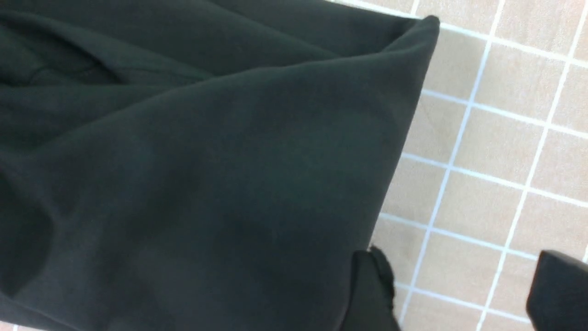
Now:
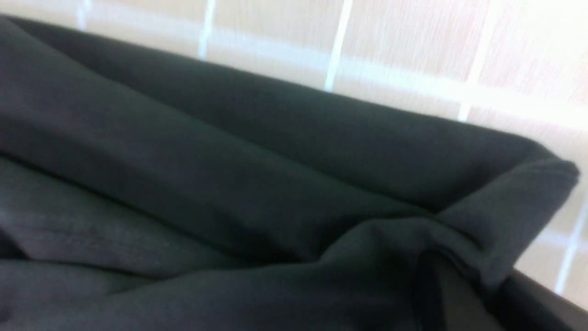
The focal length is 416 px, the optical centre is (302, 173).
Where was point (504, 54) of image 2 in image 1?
out of view
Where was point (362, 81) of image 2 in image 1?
out of view
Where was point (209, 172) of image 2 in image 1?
out of view
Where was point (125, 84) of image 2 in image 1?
out of view
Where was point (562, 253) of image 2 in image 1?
[486, 42]
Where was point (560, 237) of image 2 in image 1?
[485, 32]
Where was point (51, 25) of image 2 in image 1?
out of view
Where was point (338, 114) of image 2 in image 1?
out of view
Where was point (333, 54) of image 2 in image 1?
out of view
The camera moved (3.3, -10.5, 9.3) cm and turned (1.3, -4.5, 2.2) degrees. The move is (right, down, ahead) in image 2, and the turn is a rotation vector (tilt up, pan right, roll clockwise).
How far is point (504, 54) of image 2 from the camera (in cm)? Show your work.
Same point in image 1: out of view, so can't triangulate
Estimated depth ≈ 14.5 cm
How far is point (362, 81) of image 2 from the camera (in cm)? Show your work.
Same point in image 1: out of view, so can't triangulate
Estimated depth ≈ 15.2 cm
